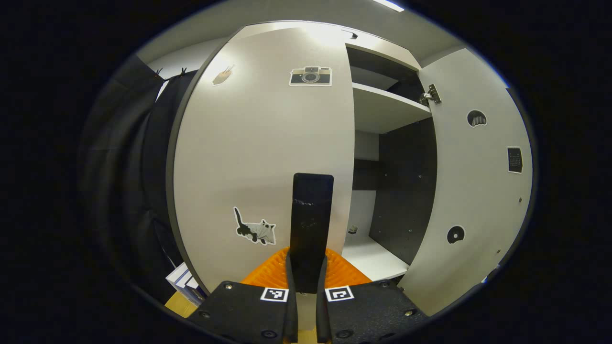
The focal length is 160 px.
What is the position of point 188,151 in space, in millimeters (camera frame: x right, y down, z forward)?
(-175, -40, 182)

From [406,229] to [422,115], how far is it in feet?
1.127

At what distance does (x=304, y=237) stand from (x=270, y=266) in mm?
41

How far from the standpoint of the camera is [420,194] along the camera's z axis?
30.3cm

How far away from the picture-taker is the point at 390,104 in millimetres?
268

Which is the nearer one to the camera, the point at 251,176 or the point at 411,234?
the point at 251,176

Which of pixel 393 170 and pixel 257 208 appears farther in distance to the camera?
pixel 393 170

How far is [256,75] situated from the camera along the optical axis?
0.175m

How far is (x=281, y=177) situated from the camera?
0.552 ft

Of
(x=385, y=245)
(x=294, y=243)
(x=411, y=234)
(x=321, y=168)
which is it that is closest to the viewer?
(x=294, y=243)

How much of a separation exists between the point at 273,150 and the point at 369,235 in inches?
21.92

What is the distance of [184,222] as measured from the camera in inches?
6.96

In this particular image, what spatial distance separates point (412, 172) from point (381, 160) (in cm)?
17.0

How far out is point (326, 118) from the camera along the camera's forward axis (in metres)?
0.163

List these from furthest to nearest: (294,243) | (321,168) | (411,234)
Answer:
(411,234) → (321,168) → (294,243)

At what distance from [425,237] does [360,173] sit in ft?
1.093

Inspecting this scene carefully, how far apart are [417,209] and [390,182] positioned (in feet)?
0.513

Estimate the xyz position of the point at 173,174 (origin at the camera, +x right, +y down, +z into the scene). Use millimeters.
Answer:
(-202, 1, 174)

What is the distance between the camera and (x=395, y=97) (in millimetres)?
237

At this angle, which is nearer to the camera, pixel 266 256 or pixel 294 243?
pixel 294 243

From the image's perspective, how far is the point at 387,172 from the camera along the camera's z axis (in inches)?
18.34

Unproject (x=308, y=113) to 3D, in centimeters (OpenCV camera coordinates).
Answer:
(0.5, -8.0, 16.5)

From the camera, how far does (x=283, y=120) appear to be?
16.9cm
